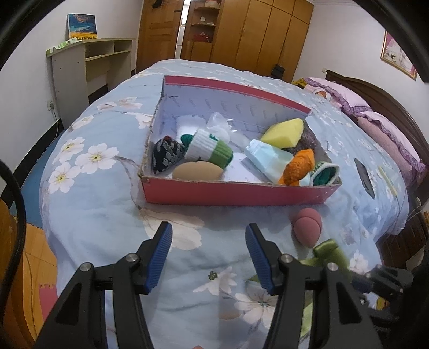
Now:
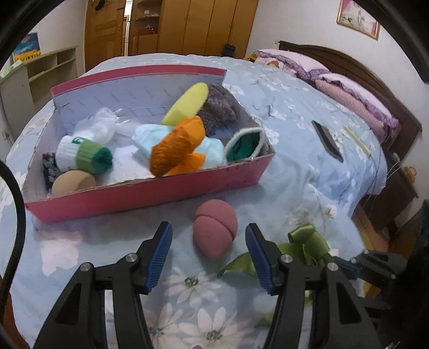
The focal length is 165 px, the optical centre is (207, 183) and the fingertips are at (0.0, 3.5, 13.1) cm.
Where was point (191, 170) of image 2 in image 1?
[297, 185]
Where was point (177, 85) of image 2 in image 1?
[274, 112]
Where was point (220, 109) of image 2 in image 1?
[308, 142]
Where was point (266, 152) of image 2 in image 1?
[337, 182]
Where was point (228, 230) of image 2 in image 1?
[320, 231]
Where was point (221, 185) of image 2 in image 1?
[307, 200]
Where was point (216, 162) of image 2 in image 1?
[305, 182]
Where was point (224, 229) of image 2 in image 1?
[319, 228]
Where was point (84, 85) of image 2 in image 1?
[198, 85]
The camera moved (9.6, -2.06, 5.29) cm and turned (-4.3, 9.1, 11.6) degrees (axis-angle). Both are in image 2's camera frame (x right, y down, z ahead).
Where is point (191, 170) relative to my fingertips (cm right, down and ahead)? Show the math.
In image 1: (297, 185)
Lens distortion: too large to triangulate
Estimated depth ~ 15.0 cm
Right of the camera = (x - centre x) * depth / focal length = (191 - 207) * 15.0 / 165 = -1.5 cm
Down from the camera = (y - centre y) * depth / focal length = (170 - 183) * 15.0 / 165 = -1.2 cm
Offset = (right, down, depth) - fingertips = (-1.5, -1.2, 15.0) - (0.0, 3.5, 13.1) = (-1.5, -4.7, 1.9) cm
Between the fingers? no
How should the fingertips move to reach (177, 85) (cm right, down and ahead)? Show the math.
In image 1: (274, 112)
Lens distortion: too large to triangulate
Estimated depth ~ 21.7 cm
Right of the camera ~ -4.6 cm
Down from the camera ~ -14.9 cm
Offset = (right, down, depth) - fingertips = (-4.6, -14.9, 21.7) - (0.0, 3.5, 13.1) = (-4.6, -18.4, 8.6) cm
Between the fingers? no
